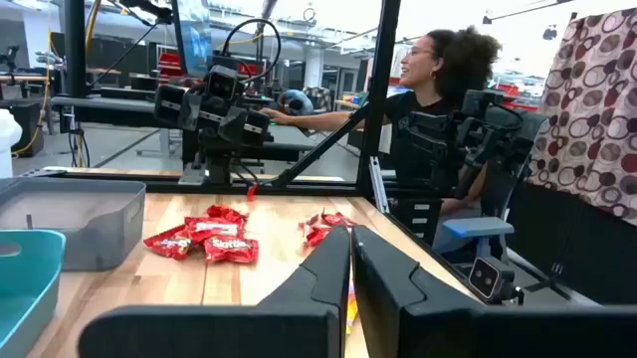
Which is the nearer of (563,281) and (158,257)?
(158,257)

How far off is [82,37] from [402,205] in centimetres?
105.6

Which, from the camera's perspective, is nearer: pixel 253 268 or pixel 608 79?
pixel 253 268

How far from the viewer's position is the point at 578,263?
75.55 inches

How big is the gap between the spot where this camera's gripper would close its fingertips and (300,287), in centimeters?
4.7

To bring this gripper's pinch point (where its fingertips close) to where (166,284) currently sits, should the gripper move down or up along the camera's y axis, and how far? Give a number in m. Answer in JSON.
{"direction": "down", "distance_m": 0.108}

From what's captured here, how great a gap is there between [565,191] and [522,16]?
247.6 cm

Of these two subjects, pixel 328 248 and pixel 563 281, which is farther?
pixel 563 281

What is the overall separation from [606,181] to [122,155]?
4.134 meters

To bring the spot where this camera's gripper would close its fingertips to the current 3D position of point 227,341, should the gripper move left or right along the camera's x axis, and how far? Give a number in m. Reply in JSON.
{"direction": "left", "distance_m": 0.021}

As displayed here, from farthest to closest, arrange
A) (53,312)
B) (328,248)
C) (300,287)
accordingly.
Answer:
(53,312) → (328,248) → (300,287)

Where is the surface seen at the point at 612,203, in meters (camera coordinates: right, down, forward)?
(1.561, 0.114, 1.711)

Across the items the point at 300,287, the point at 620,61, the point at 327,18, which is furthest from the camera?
the point at 327,18

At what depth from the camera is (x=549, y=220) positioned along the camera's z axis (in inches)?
84.57

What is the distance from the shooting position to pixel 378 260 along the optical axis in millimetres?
78

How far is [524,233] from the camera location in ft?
7.802

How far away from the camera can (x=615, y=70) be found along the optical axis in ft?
5.723

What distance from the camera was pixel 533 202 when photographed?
2306 millimetres

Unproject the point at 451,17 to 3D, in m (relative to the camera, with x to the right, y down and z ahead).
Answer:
(1.499, -1.902, 3.692)

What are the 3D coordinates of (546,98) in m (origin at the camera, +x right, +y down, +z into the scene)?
(1.570, -0.580, 2.223)

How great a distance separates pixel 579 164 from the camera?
191.3 centimetres

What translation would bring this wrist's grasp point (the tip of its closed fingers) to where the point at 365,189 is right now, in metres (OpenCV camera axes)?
(0.102, -0.001, 0.707)

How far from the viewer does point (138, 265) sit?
0.430m

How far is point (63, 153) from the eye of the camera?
11.428 ft

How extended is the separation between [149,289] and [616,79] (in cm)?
235.7

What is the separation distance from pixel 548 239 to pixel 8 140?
444.1cm

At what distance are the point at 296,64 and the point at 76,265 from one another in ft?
12.417
